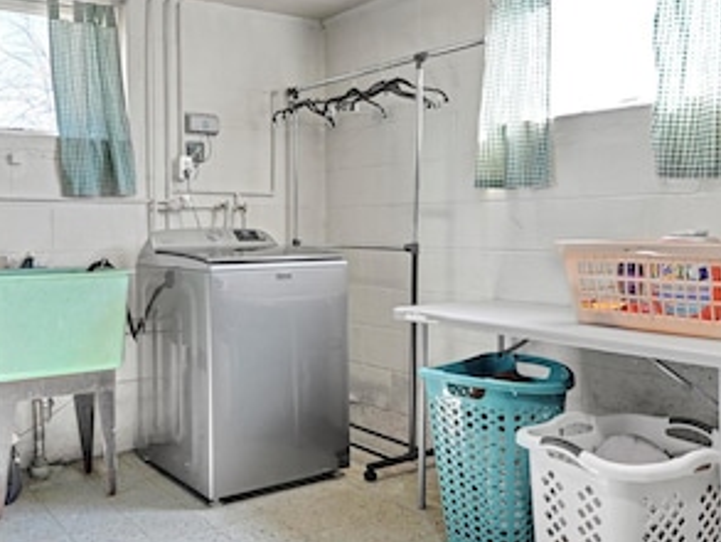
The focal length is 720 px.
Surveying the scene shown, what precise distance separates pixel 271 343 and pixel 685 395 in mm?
1418

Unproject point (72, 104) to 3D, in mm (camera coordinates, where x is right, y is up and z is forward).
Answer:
(-1287, 741, 2990)

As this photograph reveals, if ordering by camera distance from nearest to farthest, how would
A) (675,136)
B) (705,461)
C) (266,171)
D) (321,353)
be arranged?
(705,461) → (675,136) → (321,353) → (266,171)

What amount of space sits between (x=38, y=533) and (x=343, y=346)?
1387mm

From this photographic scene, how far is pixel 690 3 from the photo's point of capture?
253 centimetres

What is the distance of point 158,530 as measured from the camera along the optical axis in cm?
250

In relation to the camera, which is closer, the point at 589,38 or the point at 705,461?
the point at 705,461

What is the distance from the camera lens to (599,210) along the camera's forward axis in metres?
2.86

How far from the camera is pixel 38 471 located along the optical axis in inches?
113

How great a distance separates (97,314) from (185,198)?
0.97 m

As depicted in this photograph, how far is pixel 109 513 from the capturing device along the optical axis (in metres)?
2.61

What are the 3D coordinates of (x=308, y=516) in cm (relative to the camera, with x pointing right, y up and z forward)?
(-21, -90, 271)

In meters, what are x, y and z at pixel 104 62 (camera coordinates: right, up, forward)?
(-1.17, 0.95, 3.08)

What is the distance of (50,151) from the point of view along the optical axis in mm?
2972

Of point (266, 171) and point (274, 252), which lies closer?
point (274, 252)

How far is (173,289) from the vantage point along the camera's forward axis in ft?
9.55

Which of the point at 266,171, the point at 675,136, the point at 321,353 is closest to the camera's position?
the point at 675,136

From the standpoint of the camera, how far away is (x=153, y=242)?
10.4 feet

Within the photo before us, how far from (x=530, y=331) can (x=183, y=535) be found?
1.34 metres

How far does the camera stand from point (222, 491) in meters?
2.77

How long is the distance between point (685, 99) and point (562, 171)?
519 millimetres

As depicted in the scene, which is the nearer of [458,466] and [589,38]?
[458,466]

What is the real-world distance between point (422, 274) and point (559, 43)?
3.80 ft
